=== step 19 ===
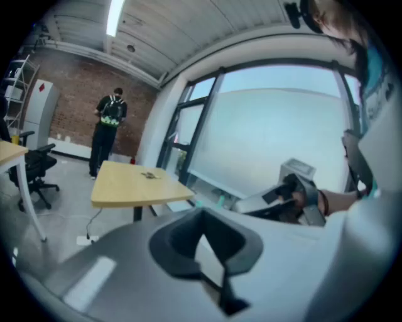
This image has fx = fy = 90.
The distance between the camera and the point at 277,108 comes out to 0.79 m.
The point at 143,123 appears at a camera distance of 2.49 m.
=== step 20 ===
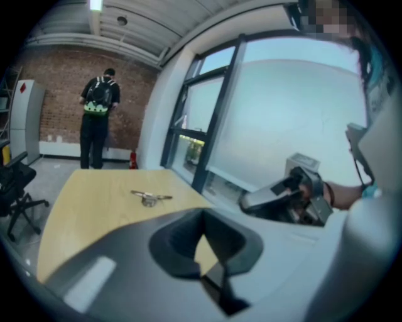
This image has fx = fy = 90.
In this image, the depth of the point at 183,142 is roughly 1.52 m.
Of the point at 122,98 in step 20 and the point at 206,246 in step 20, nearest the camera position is the point at 206,246 in step 20.
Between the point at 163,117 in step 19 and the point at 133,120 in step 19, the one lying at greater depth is the point at 133,120 in step 19.
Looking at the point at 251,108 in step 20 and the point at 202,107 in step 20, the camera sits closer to the point at 251,108 in step 20.
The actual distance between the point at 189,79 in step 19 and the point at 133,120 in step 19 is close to 1.87 m.
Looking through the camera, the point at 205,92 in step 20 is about 1.21 m away.
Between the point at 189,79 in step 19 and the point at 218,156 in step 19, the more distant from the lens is the point at 189,79 in step 19.
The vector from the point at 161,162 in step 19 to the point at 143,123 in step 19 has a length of 1.48 m.
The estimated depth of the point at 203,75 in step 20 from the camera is 1.08 m.
